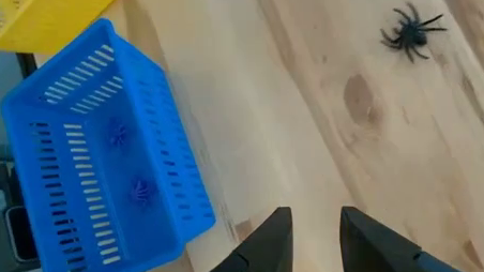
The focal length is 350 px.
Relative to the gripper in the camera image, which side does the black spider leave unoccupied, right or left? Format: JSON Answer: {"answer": "left"}
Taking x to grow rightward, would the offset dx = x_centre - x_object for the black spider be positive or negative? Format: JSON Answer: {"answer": "negative"}
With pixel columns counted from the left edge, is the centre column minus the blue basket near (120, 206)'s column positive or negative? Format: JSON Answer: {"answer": "positive"}
